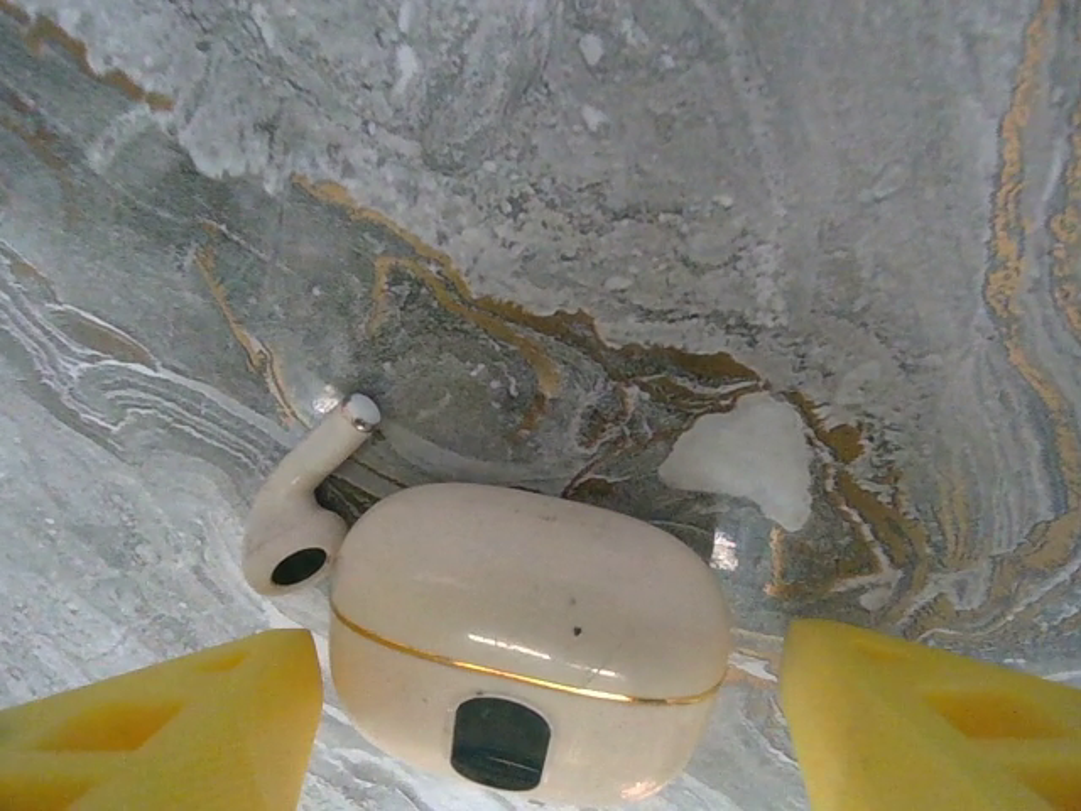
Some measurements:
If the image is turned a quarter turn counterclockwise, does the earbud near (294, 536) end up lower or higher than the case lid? lower
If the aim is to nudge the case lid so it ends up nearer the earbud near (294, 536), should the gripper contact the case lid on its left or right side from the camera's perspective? right
